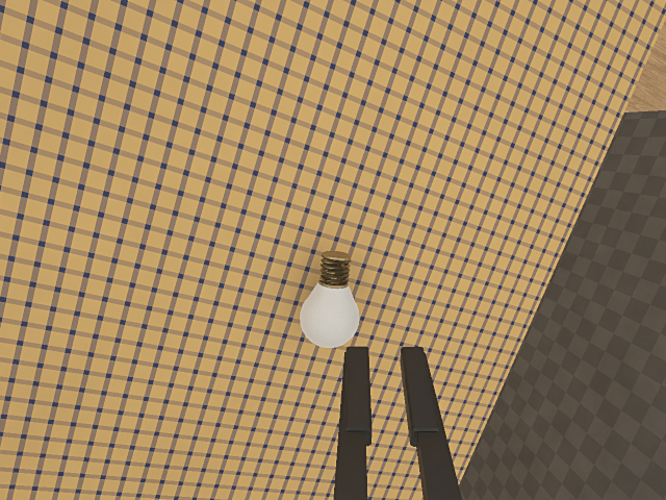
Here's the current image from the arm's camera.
depth to the bulb at (331, 304) ... 0.226 m
real distance the spot at pixel (142, 170) to the spot at pixel (503, 418) ... 0.765 m
dist the spot at pixel (252, 188) to the bulb at (331, 304) ... 0.076 m
depth gap the spot at pixel (503, 418) vs the spot at pixel (252, 188) ... 0.529 m
the spot at pixel (485, 64) depth (from camera) ... 0.239 m
measured depth of the spot at pixel (188, 266) ... 0.234 m
